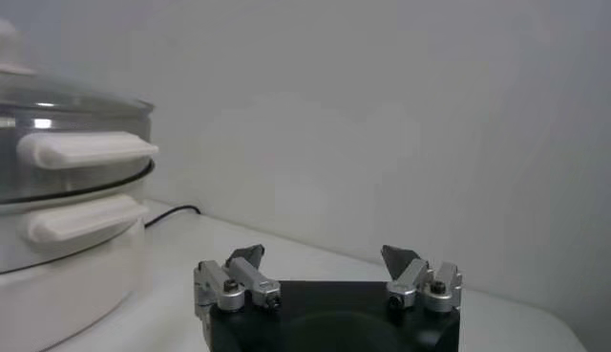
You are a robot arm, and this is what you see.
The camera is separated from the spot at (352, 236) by 54 cm.
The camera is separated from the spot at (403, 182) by 49 cm.
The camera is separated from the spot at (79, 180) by 26 cm.
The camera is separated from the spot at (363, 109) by 50 cm.
